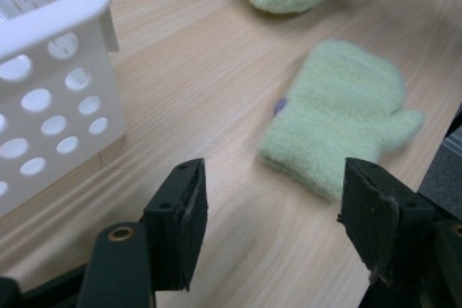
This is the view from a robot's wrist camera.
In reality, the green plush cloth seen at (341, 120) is seven centimetres wide.
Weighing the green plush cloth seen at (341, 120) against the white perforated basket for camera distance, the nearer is the white perforated basket.
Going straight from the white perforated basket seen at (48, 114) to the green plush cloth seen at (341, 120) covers fourteen centimetres.
